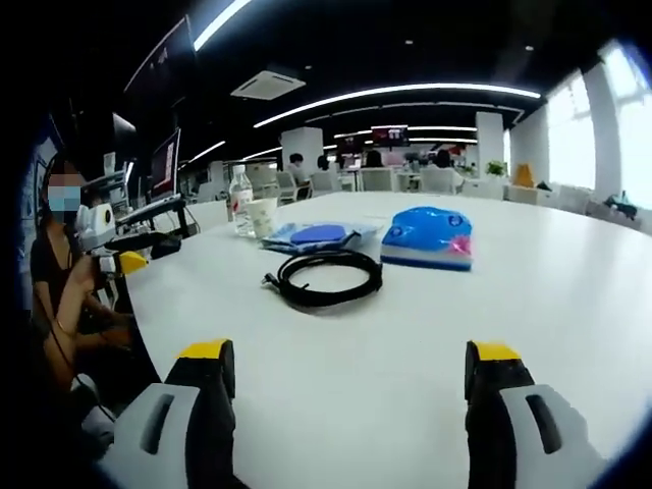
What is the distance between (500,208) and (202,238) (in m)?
1.04

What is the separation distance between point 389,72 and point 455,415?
4.77 metres

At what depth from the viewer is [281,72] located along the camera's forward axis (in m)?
2.76

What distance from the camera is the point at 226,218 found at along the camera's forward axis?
6.781 ft

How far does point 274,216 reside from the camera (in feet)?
1.52

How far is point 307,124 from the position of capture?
538.9cm

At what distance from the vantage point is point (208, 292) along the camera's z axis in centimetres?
25.0

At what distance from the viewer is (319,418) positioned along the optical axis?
0.332 feet

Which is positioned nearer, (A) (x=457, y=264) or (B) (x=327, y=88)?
(A) (x=457, y=264)

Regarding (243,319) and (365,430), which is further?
(243,319)

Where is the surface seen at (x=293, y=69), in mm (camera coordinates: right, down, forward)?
(-942, -3330, 2921)

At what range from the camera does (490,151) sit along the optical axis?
437.4 centimetres

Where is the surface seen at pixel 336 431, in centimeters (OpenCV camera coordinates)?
(-0.4, 10.7, 9.2)

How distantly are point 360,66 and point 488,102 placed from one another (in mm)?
3449

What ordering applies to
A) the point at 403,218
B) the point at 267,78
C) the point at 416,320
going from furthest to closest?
the point at 267,78 > the point at 403,218 > the point at 416,320

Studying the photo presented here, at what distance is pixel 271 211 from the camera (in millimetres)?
451

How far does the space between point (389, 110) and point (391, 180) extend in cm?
359.2
